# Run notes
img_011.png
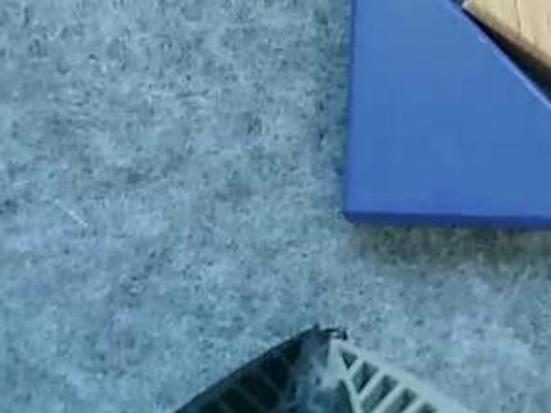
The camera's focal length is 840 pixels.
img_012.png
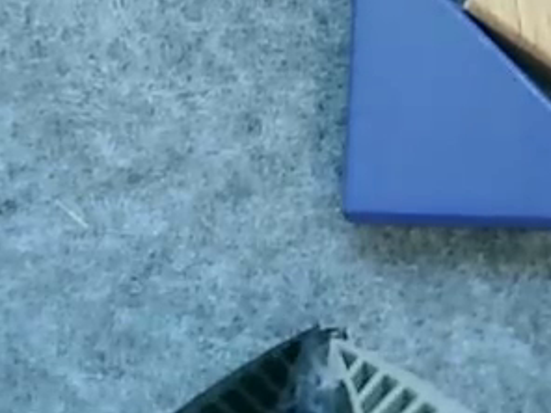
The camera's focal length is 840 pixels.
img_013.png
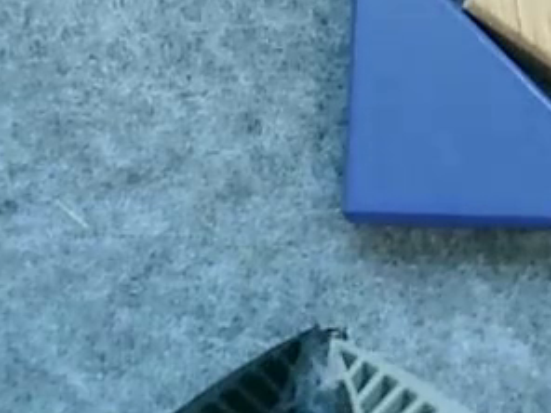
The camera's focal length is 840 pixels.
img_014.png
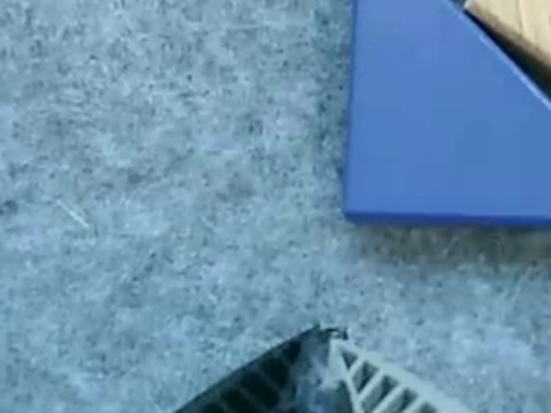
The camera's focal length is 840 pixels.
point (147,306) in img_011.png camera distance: 136 millimeters.
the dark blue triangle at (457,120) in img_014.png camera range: 118 millimeters.
